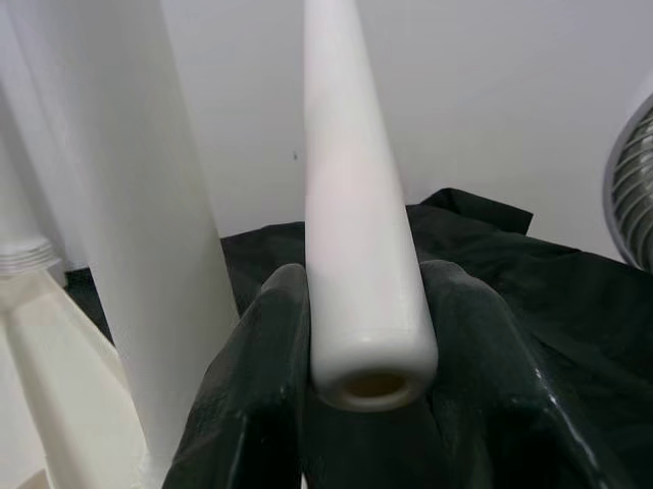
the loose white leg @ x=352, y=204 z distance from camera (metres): 0.09
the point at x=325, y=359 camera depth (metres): 0.07
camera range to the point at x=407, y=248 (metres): 0.09
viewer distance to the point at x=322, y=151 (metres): 0.12
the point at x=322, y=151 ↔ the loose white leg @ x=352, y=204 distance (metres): 0.03
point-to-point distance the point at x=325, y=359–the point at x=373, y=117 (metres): 0.08
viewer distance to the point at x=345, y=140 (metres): 0.12
